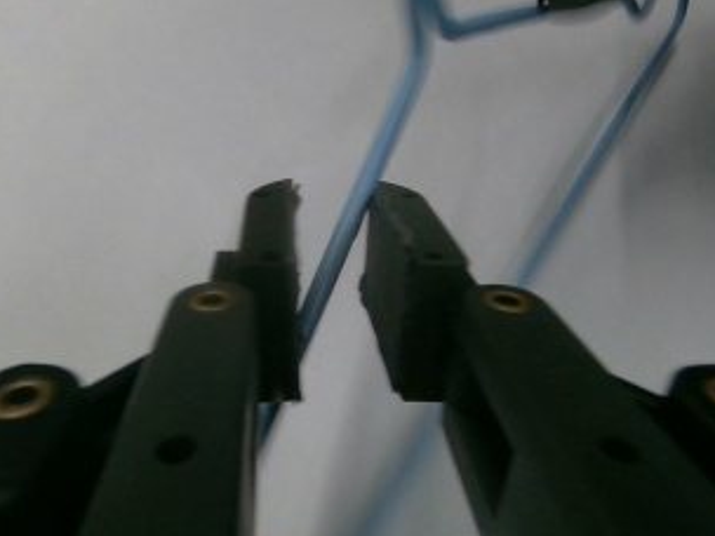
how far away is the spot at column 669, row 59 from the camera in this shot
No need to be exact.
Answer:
Roughly 27 cm
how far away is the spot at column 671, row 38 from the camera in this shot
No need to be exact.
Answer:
Roughly 28 cm
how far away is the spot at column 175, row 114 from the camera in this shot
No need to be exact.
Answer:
Roughly 23 cm
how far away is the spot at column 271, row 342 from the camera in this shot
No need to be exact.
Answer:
Roughly 9 cm
